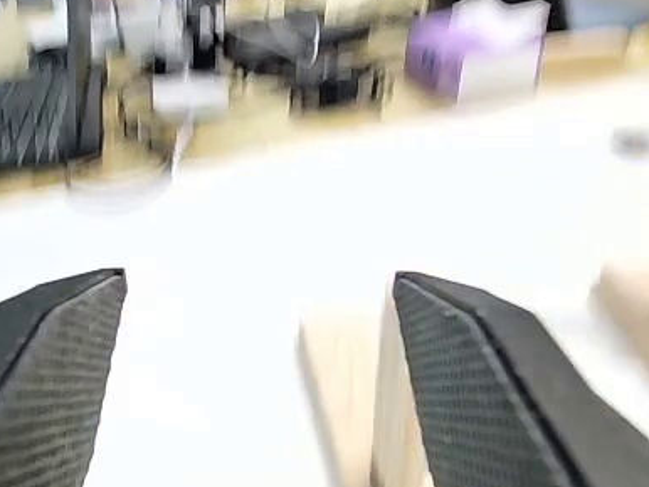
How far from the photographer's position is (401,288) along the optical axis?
9.8 cm

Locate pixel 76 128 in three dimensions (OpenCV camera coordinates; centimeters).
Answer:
(-25.6, -12.0, 50.8)

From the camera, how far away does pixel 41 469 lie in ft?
0.203

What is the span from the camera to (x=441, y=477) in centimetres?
8.2

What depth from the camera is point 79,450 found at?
7.5cm

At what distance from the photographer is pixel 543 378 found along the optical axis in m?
0.064

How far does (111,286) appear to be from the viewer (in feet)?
0.288

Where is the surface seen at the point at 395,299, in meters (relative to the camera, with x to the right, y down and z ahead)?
(0.014, 0.011, 0.101)

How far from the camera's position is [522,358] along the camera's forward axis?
6.6 cm

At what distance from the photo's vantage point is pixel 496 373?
0.065 meters

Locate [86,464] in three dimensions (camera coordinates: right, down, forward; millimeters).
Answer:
(-39, 36, 78)

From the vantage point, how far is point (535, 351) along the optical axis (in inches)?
2.69
